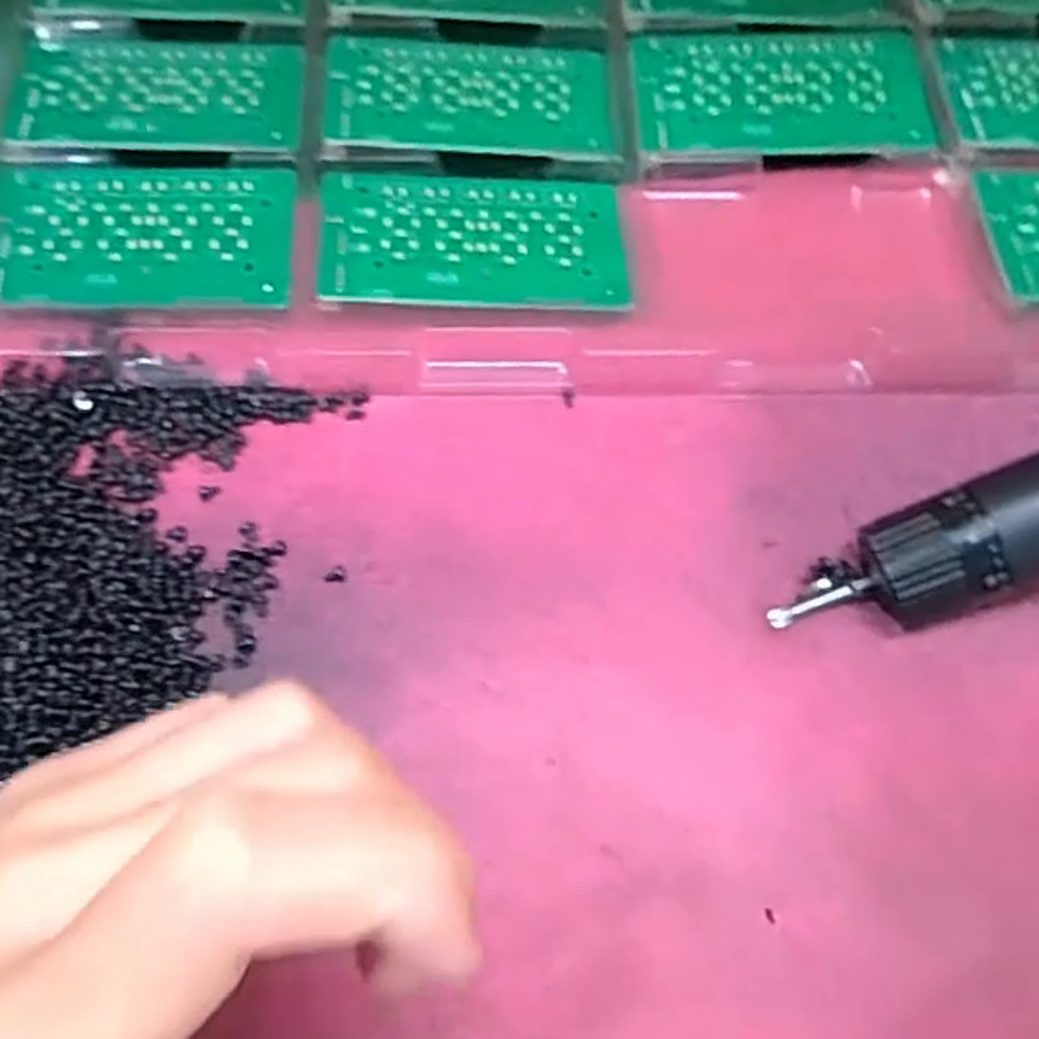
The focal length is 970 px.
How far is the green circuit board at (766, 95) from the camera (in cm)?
36.6
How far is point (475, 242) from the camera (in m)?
0.34
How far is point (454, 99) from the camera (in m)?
0.36
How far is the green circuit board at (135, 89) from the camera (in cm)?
36.6
